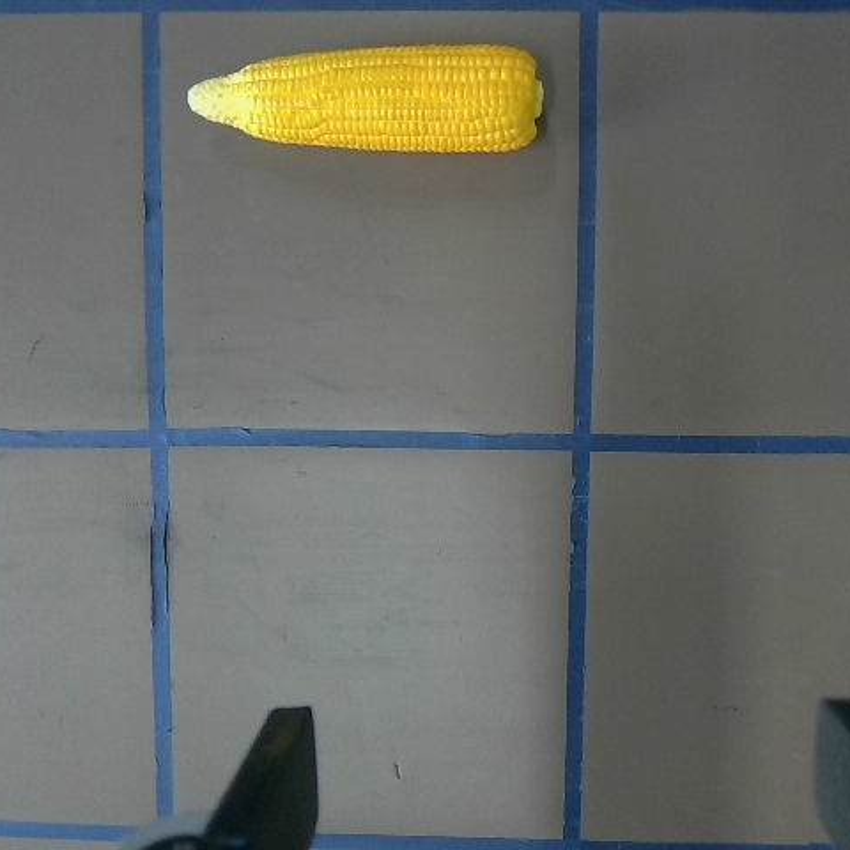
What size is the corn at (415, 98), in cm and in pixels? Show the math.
Physical span ~ 18.3 cm
Edges: (188, 98), (540, 98)
Apparent span = 540 - 188 = 352 px
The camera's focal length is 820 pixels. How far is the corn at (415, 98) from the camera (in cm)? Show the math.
Distance = focal length * physical span / apparent span = 820 * 18.3 / 352 = 42.6 cm
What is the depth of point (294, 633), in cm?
47.1
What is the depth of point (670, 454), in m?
0.456
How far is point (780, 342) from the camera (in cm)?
44.9
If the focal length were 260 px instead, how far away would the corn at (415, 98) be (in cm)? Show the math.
Distance = focal length * physical span / apparent span = 260 * 18.3 / 352 = 13.5 cm
